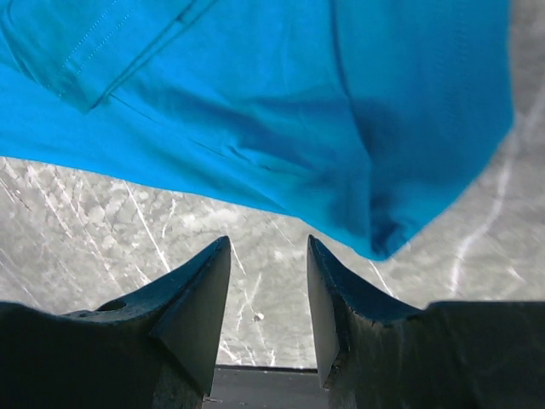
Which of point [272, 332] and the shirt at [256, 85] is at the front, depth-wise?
shirt at [256, 85]
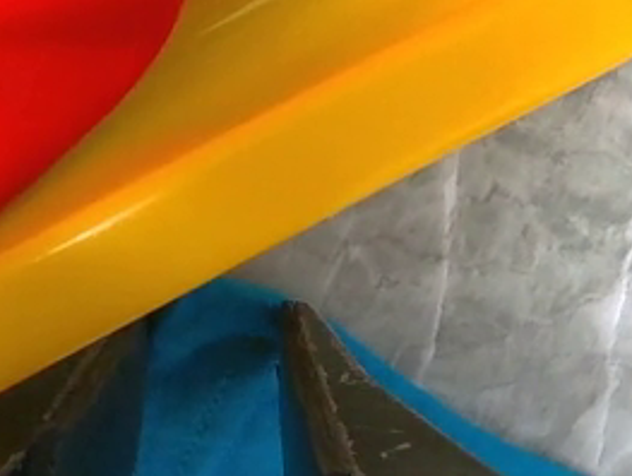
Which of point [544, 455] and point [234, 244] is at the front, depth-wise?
point [234, 244]
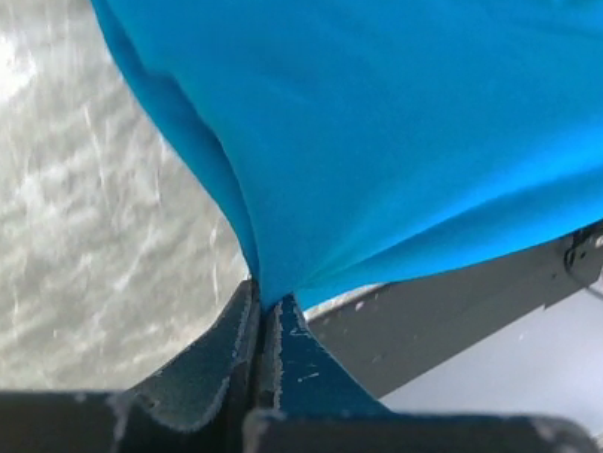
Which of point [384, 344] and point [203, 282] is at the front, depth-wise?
point [203, 282]
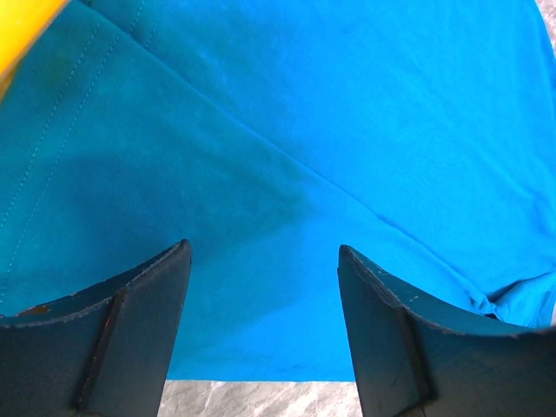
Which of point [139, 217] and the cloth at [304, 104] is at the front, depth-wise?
point [139, 217]
